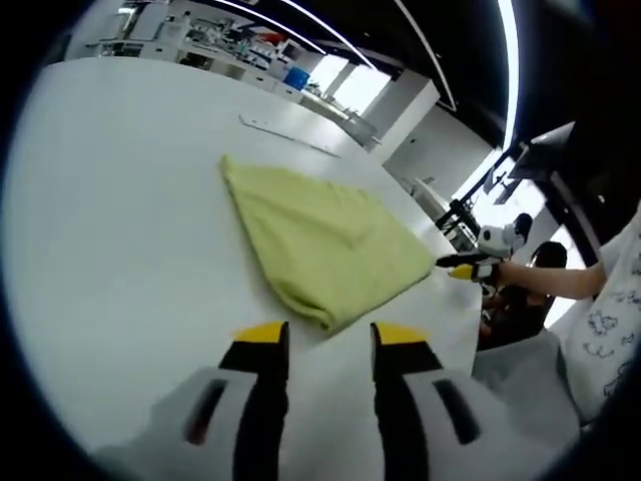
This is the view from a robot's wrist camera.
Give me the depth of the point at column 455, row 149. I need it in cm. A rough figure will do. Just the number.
394
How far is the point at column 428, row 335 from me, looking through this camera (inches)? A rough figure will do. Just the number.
9
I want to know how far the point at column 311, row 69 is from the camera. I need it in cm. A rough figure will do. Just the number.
556
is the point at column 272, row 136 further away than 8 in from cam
Yes.
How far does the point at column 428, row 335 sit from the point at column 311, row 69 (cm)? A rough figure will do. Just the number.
788
